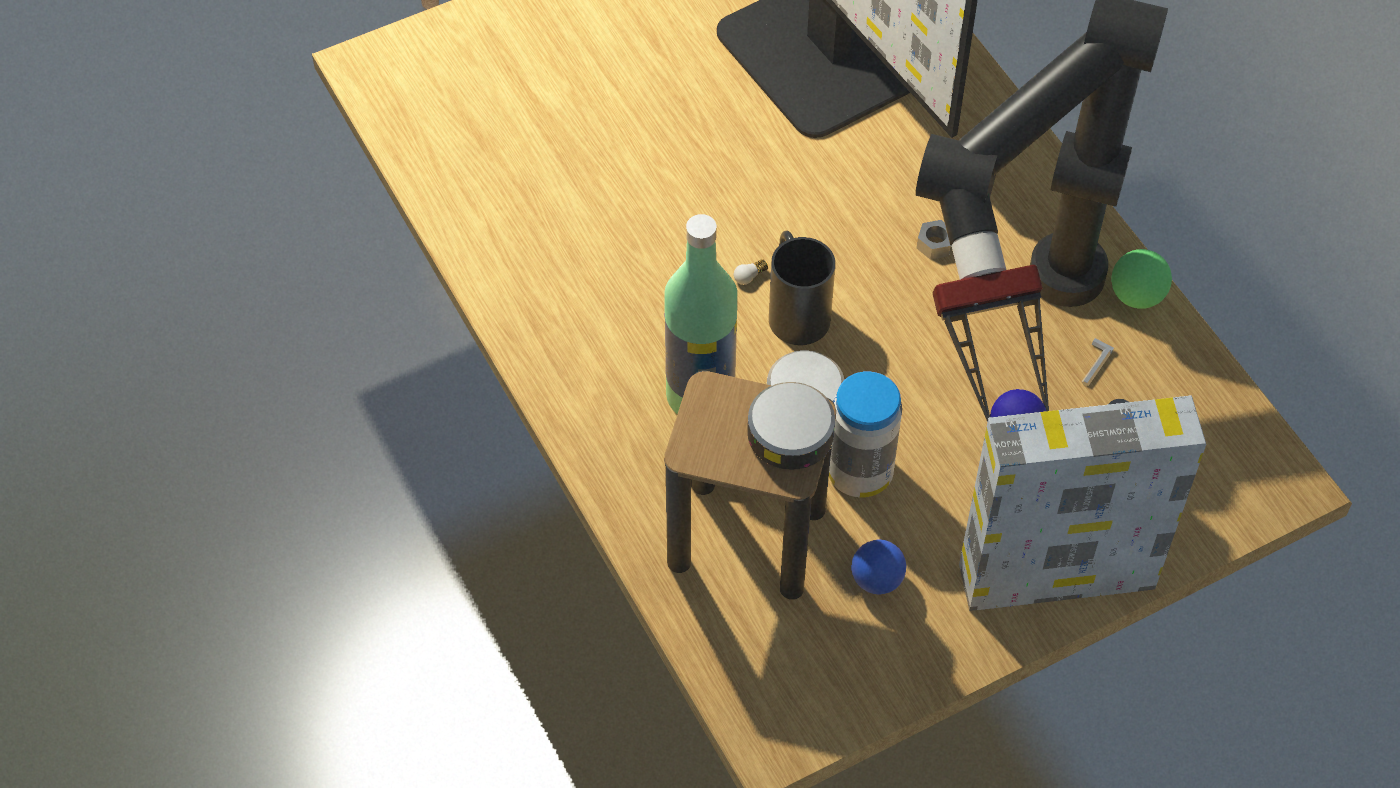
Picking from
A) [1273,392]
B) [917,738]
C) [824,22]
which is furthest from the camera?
[1273,392]

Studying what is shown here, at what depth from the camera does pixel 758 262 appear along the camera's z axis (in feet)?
8.518

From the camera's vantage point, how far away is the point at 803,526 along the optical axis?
2253 mm

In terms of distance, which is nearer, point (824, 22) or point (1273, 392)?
point (824, 22)

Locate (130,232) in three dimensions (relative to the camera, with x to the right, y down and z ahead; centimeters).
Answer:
(-85.7, -24.3, 343.6)

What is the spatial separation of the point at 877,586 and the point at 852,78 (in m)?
0.710

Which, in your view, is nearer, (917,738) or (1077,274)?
(1077,274)

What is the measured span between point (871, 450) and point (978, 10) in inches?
59.66

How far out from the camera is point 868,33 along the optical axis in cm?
262.3

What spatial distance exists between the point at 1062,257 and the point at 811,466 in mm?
483

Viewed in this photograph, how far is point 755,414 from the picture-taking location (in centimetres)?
222.1

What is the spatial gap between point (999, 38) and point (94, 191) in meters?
1.437

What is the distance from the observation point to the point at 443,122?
2.731m

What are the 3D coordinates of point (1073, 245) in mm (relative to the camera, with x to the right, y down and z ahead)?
(412, -164, 2515)

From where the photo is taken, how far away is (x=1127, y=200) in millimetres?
3474

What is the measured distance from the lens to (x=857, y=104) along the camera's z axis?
8.972 feet

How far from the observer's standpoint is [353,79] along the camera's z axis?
276.7cm
